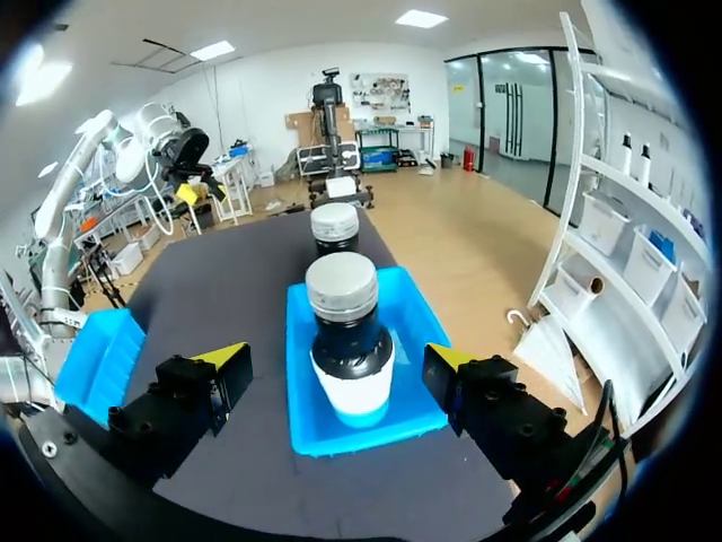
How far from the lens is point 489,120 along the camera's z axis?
284.5 cm

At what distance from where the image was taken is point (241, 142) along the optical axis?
10.093 ft

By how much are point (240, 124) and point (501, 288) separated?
168.53 inches

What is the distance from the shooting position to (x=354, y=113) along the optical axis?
357.6cm

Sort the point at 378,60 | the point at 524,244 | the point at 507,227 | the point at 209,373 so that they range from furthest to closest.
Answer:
1. the point at 378,60
2. the point at 507,227
3. the point at 524,244
4. the point at 209,373

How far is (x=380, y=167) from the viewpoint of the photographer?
3654 mm

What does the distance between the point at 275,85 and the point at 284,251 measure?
13.087ft

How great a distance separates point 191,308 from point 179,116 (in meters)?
4.15

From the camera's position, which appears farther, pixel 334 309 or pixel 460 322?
pixel 460 322

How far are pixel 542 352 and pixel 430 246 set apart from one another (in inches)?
48.29

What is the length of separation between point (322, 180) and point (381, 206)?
107.8cm

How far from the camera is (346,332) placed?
13.7cm

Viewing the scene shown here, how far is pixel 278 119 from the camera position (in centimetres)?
338.2

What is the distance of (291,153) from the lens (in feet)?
12.22

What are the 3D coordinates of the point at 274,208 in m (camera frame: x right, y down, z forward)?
(-0.910, -0.700, 2.835)

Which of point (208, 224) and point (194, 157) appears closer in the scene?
point (194, 157)

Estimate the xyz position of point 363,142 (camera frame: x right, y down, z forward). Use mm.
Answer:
(278, -2087, 3725)

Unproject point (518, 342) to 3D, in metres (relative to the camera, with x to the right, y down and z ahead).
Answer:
(0.954, 0.438, 1.032)

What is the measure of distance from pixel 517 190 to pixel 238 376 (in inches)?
155.59

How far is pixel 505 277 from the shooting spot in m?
1.46

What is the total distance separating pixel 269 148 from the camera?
3.63 m

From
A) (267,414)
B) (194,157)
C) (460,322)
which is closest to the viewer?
(267,414)

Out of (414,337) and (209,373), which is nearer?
(209,373)
